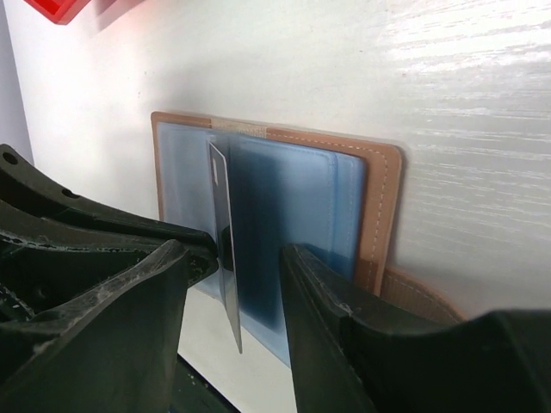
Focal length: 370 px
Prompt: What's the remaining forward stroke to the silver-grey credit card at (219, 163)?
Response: 0.049 m

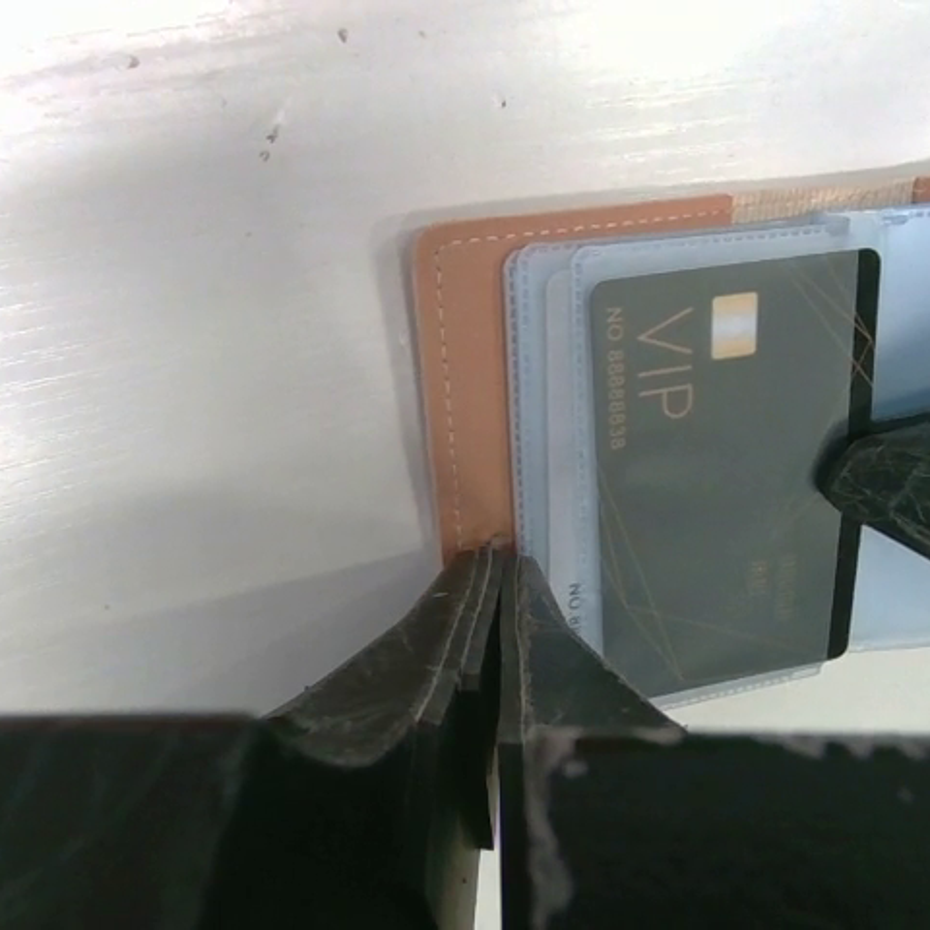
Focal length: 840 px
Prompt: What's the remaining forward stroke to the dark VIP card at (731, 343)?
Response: 0.031 m

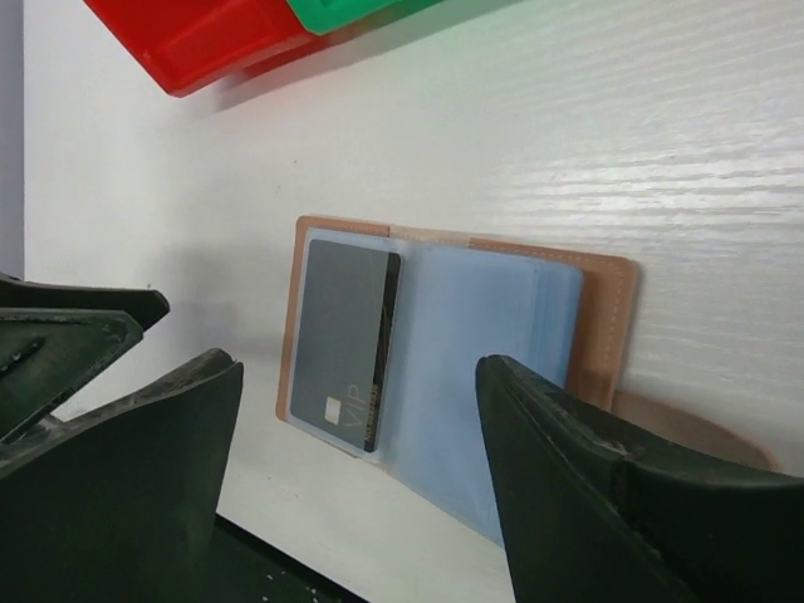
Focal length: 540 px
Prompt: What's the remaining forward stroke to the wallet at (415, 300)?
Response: 0.056 m

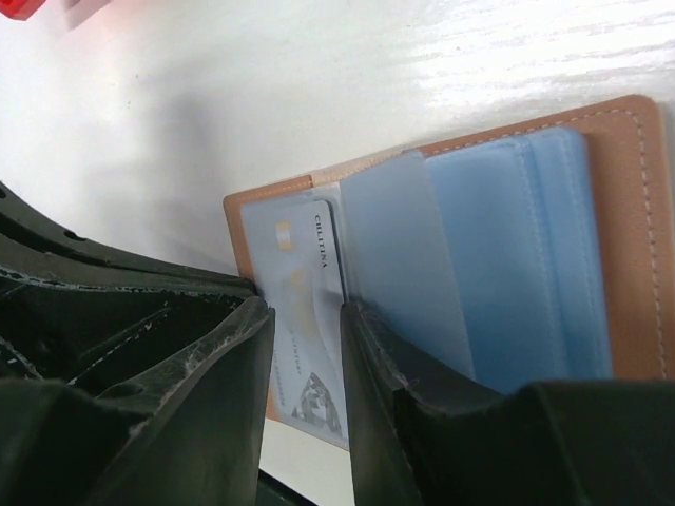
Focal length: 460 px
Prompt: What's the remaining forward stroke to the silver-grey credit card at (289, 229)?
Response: 0.037 m

